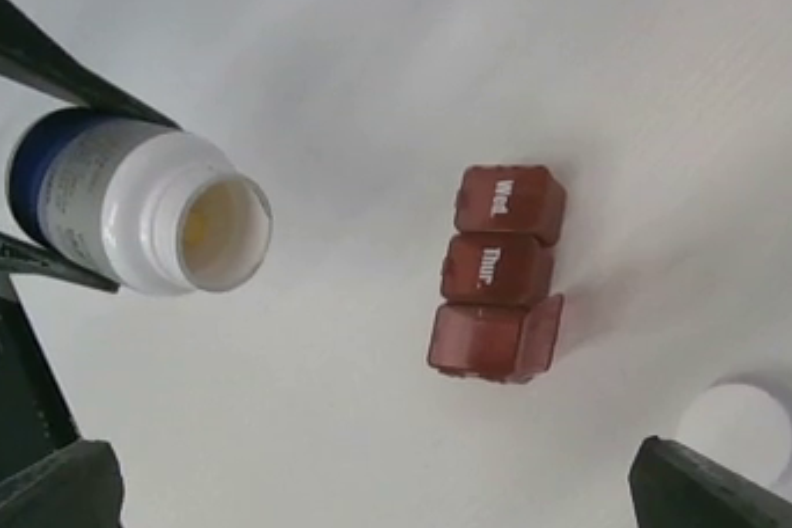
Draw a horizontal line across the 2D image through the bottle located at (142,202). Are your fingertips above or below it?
below
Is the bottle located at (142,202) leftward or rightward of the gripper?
left
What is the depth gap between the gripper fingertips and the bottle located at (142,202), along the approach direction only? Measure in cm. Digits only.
11.5
